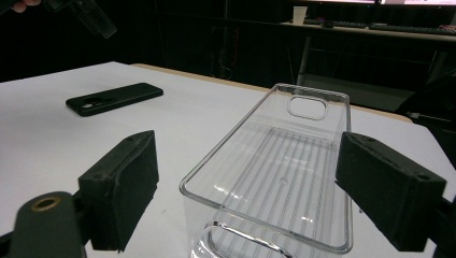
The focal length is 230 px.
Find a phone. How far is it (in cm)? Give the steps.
Location: (89, 104)
Edges: (71, 109), (160, 88)
Apparent size = √((160 − 71)² + (109 − 88)²) = 91 px
Actual size ≈ 16.3 cm
Depth = focal length × actual size ÷ apparent size = 230 × 16.3 ÷ 91 = 41.2 cm
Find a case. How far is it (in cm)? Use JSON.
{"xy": [268, 205], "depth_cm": 22.8}
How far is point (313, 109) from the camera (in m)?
0.45
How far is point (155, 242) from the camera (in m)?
0.19
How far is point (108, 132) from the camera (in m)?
0.34
